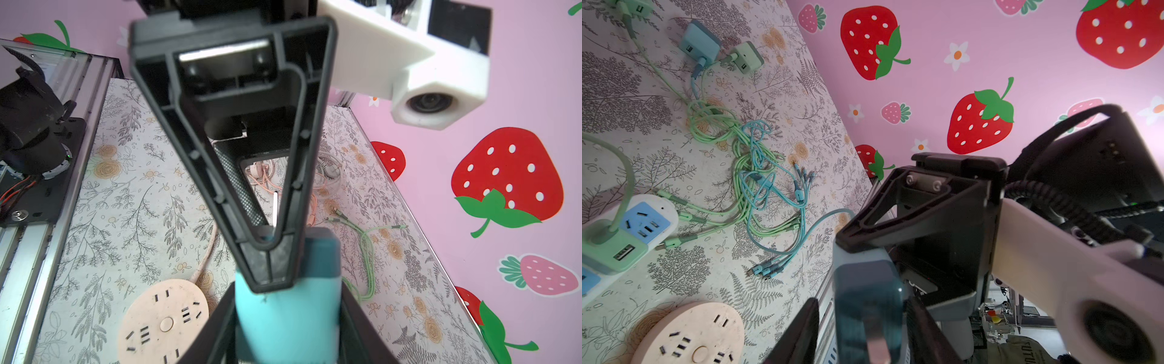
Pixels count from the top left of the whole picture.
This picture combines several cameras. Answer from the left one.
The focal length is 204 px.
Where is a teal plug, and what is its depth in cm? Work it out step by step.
Location: (283, 324)
Edge pixels: (235, 296), (341, 296)
Size in the image = 341 - 235 = 106 px
Real size ≈ 4.0 cm
Distance from the camera = focal length * real size / size in the image = 204 * 4.0 / 106 = 7.7 cm
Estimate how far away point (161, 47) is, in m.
0.062
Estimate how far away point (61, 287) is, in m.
0.265
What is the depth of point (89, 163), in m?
0.361
